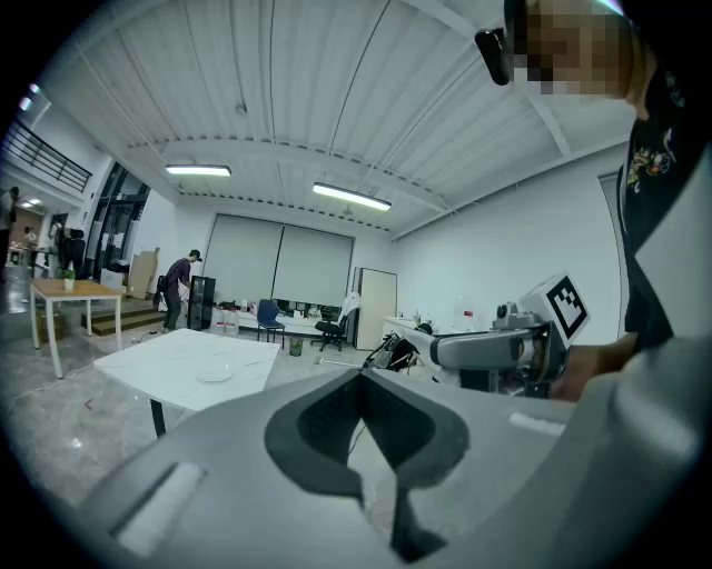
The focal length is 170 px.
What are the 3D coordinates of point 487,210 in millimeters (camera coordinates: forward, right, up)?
(1936, 1851, 1056)

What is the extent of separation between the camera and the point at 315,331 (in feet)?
12.429

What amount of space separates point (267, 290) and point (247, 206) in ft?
6.818

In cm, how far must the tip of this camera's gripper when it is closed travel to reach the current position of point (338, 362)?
279.4

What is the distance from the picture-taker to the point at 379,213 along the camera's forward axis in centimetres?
347.2

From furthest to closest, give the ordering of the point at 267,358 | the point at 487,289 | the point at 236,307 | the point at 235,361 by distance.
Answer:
the point at 236,307
the point at 487,289
the point at 267,358
the point at 235,361

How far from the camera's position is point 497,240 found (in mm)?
1797

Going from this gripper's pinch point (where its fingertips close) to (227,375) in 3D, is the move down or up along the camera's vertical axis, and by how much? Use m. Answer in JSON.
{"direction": "down", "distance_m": 0.311}

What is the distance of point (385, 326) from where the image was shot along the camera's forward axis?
3.276 metres

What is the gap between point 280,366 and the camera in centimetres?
211.1

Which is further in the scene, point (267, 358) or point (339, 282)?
point (339, 282)

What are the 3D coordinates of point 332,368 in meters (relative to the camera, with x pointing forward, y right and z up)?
(2.365, -0.394, -1.276)

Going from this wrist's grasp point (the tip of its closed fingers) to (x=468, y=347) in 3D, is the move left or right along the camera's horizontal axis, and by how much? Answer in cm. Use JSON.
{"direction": "right", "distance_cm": 8.5}

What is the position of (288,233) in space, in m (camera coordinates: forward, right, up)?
(3.860, -1.706, 1.239)

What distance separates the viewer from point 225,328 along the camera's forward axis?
2805 mm

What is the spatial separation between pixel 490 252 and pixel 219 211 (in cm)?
542.2

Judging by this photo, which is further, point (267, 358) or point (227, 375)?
point (267, 358)

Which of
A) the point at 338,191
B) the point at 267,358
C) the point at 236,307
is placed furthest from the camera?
the point at 236,307

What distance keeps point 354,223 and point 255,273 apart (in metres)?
2.709

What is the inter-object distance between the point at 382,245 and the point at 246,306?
12.066 feet

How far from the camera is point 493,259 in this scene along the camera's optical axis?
185.1cm

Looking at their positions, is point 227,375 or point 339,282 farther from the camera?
point 339,282

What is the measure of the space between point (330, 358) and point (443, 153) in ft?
11.206

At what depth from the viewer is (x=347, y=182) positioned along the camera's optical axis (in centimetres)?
251.4

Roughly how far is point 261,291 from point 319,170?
2.932m

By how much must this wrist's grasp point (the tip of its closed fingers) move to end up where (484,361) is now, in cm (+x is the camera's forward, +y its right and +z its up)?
(0.4, 9.8, -1.2)

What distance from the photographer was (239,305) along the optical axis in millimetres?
3488
